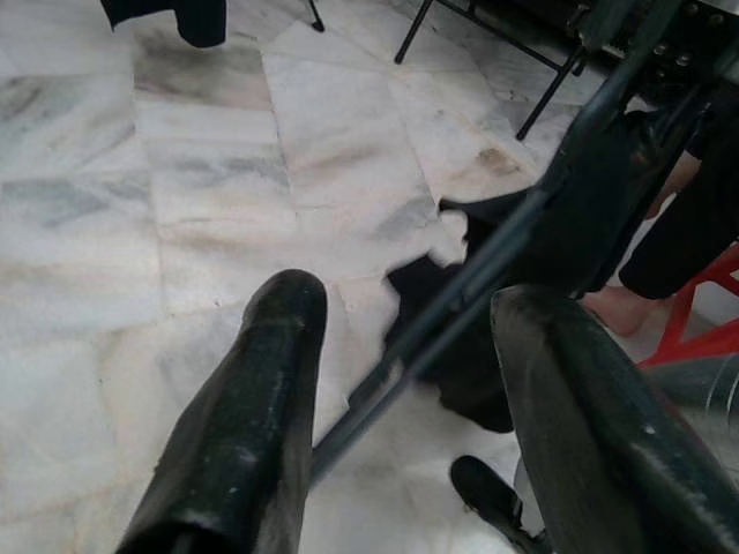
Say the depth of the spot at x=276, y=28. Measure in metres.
approximately 1.316 metres
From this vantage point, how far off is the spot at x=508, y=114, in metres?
approximately 1.317 metres
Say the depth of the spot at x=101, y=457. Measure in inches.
approximately 27.8 inches
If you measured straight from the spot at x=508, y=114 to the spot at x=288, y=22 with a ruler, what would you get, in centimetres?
approximately 68.6 centimetres
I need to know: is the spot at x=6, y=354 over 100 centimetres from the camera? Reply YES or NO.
NO
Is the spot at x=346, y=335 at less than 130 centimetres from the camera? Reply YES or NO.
YES
